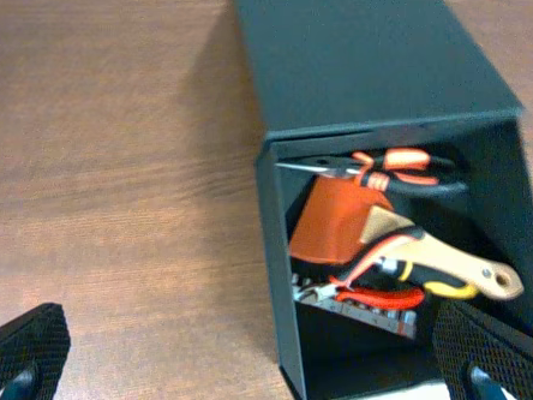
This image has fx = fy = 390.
Would turning the camera right reduce the error in centring the dark lid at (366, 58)? Answer in JSON. -> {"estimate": "yes"}
Suppose someone pokes the dark lid so it slides left in the picture; does it go toward the centre or away from the centre of the frame? Answer in JSON. -> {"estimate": "toward the centre"}
